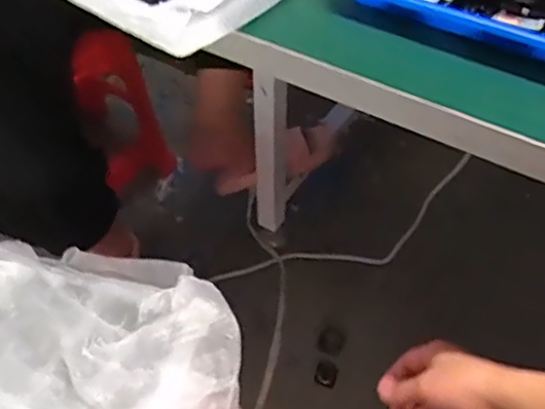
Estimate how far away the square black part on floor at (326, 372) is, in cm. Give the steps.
Opposite edges: (330, 361), (322, 386)
Actual span ≈ 4.4 cm
Span in pixels = √((330 − 322)² + (386 − 361)²) = 26 px
Focal length ≈ 620 px
Distance = focal length × actual span ÷ span in pixels = 620 × 4.4 ÷ 26 = 104.9 cm
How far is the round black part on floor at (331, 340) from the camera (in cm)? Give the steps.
Opposite edges: (336, 326), (325, 354)
Actual span ≈ 5.1 cm
Span in pixels = √((336 − 325)² + (354 − 326)²) = 30 px
Distance = focal length × actual span ÷ span in pixels = 620 × 5.1 ÷ 30 = 105.4 cm
